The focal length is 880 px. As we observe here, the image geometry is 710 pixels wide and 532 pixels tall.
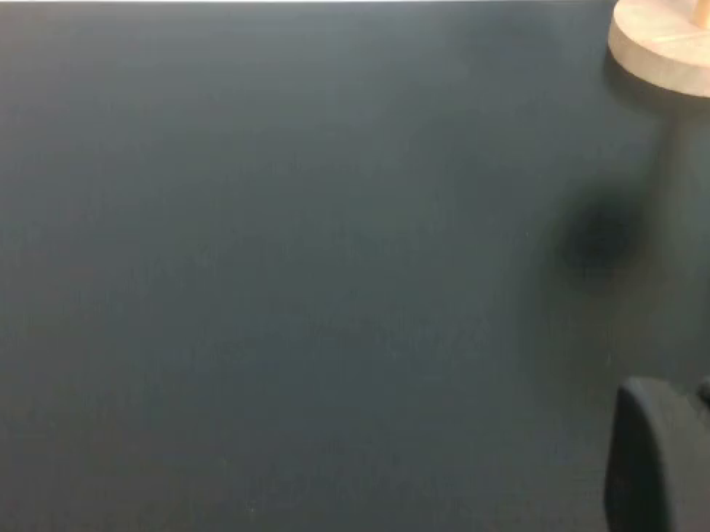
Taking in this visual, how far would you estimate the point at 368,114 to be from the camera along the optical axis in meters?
0.49

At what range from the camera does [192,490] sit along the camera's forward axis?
11.95 inches

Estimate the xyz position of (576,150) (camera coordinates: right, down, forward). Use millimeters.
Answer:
(114, -59, 455)

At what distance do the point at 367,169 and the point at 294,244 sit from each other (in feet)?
0.23

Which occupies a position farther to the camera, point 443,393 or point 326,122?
point 326,122

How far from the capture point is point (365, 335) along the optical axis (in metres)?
0.36

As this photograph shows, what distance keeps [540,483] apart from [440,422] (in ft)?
0.14

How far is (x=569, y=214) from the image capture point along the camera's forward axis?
1.359ft

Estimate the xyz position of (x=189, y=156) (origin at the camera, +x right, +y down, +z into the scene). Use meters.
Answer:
(-0.088, -0.059, 0.470)

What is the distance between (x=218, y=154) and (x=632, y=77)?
248 millimetres

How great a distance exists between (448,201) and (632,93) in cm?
14.5

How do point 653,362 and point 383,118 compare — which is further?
point 383,118

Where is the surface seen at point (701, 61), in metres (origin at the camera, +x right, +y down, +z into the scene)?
(0.198, -0.117, 0.508)

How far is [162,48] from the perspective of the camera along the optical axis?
57.5cm

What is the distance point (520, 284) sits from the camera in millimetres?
377

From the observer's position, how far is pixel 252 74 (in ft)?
1.77

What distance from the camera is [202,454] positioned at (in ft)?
1.03

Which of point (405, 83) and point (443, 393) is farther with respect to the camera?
point (405, 83)

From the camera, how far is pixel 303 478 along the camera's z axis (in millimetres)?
304

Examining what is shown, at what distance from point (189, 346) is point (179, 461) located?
5.7cm

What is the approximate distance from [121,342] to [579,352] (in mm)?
183
